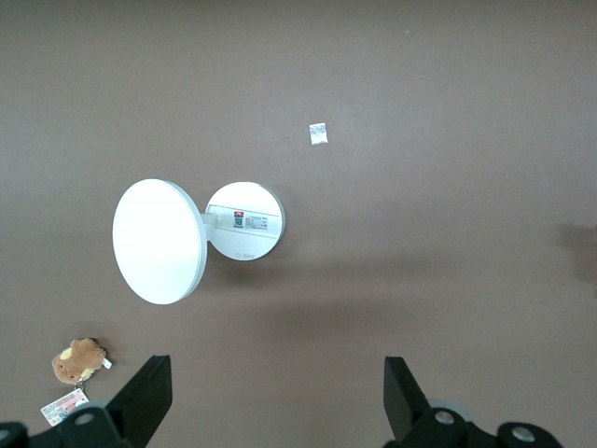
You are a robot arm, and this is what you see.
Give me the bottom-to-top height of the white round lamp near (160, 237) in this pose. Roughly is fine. 26 cm
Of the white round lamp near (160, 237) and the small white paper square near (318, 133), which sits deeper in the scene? the small white paper square
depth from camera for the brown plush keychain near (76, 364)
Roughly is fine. 58 cm
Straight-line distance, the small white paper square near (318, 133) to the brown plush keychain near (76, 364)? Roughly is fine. 54 cm
